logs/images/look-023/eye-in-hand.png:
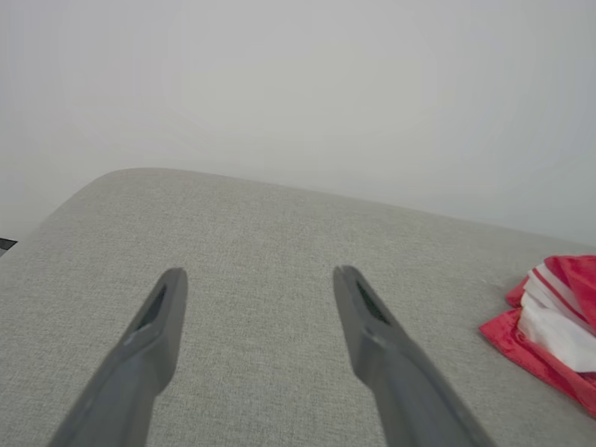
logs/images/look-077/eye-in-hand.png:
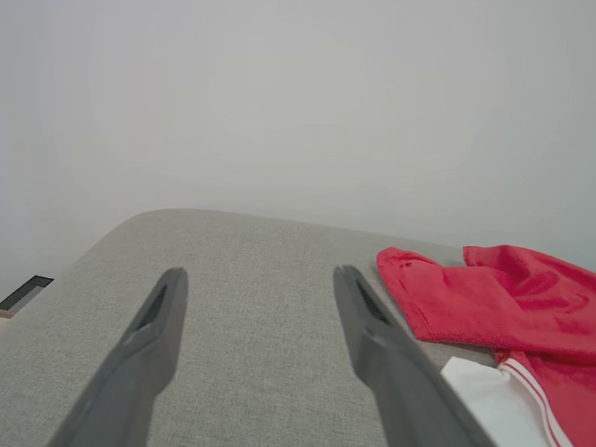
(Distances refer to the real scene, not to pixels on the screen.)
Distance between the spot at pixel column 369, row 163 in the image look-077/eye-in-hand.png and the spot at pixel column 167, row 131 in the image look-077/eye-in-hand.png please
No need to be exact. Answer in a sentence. A string stretched from the spot at pixel column 369, row 163 in the image look-077/eye-in-hand.png to the spot at pixel column 167, row 131 in the image look-077/eye-in-hand.png would measure 345 mm.
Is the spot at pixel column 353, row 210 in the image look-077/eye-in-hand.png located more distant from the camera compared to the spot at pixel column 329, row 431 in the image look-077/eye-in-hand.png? yes
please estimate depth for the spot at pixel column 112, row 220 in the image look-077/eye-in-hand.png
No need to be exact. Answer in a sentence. The estimated depth of the spot at pixel column 112, row 220 in the image look-077/eye-in-hand.png from the camera is 698 mm.
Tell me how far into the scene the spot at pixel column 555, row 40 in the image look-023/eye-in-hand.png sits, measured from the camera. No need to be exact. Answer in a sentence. Measured from the camera, the spot at pixel column 555, row 40 in the image look-023/eye-in-hand.png is 556 mm away.
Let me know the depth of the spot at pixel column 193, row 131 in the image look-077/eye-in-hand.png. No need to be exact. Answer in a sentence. The depth at the spot at pixel column 193, row 131 in the image look-077/eye-in-hand.png is 607 mm.
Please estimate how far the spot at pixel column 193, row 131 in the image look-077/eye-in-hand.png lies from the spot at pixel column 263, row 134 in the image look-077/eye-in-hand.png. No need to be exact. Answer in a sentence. The spot at pixel column 193, row 131 in the image look-077/eye-in-hand.png and the spot at pixel column 263, row 134 in the image look-077/eye-in-hand.png sit about 119 mm from each other.
